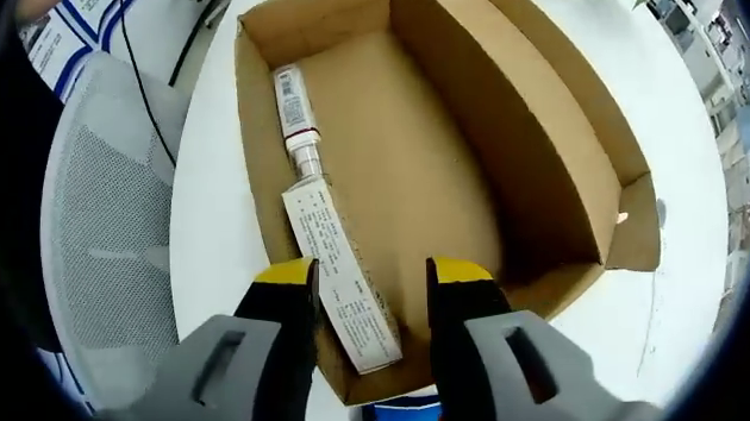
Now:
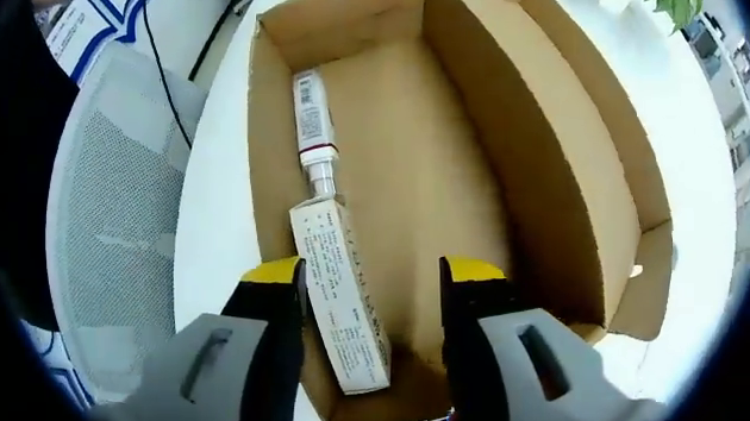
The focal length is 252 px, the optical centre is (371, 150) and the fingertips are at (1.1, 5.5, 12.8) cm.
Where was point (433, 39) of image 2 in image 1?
[401, 29]
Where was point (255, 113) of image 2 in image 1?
[244, 104]
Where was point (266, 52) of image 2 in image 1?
[248, 49]
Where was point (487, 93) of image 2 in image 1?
[454, 71]
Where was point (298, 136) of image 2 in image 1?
[282, 124]
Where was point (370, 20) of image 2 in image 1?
[343, 15]
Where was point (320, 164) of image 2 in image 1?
[305, 147]
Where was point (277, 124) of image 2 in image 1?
[264, 114]
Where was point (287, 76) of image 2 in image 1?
[267, 72]
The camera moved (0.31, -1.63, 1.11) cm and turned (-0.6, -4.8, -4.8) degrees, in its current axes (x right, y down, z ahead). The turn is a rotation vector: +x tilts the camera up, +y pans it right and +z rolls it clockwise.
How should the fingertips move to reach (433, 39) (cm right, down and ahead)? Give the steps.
Match in image 1: (401, 29)
Lens distortion: too large to triangulate
Depth by eye: about 21.8 cm
Right of the camera: about 6.0 cm
Down from the camera: about -10.6 cm
From the fingertips = (right, down, depth) - fingertips = (6.0, -10.6, 21.8) - (1.1, 5.5, 12.8) = (4.9, -16.1, 9.0) cm
Between the fingers? no
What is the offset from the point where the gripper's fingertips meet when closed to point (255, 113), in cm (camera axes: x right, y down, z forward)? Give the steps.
Match in image 1: (244, 104)
Lens distortion: too large to triangulate
Depth by eye: about 14.1 cm
Right of the camera: about -7.1 cm
Down from the camera: about -2.3 cm
From the fingertips = (right, down, depth) - fingertips = (-7.1, -2.3, 14.1) - (1.1, 5.5, 12.8) = (-8.2, -7.8, 1.3) cm
Between the fingers? no
